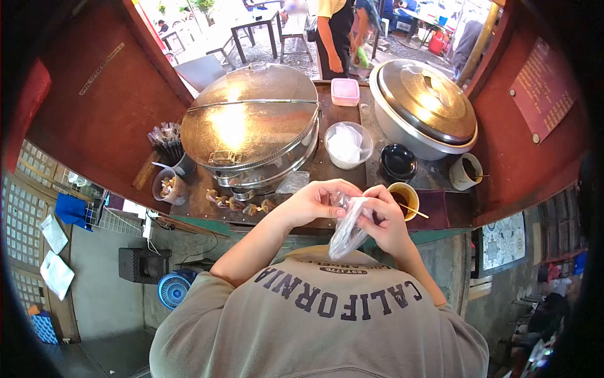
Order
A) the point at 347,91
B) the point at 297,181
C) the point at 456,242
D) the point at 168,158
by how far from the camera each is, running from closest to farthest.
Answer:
the point at 297,181, the point at 168,158, the point at 347,91, the point at 456,242

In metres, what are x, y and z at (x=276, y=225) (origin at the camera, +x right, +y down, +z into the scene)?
(-0.040, 0.046, 0.325)

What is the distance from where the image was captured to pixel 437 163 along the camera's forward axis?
55.9 centimetres

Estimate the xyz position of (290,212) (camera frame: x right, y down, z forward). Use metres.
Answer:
(-0.016, 0.023, 0.321)

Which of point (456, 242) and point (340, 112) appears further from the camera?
point (456, 242)

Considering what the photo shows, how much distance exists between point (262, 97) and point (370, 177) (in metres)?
0.401

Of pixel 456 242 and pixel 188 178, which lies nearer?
pixel 188 178

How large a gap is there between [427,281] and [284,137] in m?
0.428

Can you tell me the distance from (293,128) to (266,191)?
0.735ft

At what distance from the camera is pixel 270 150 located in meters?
0.410

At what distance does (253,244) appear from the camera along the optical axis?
333 mm

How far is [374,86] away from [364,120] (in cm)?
15.6

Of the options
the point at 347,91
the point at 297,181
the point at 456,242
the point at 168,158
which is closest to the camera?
the point at 297,181

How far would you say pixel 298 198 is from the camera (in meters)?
0.328

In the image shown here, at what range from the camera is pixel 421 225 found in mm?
505

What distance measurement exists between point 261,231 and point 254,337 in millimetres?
199

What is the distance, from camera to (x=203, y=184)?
24.30 inches

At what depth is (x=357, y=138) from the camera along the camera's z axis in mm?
532

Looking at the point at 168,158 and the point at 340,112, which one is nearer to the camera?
the point at 168,158

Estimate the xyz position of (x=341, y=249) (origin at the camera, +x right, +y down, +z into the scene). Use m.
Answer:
(0.065, 0.081, 0.295)

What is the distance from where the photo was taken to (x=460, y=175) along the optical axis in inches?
18.54

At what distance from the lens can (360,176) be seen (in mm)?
588

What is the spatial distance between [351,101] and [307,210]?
54.5 cm
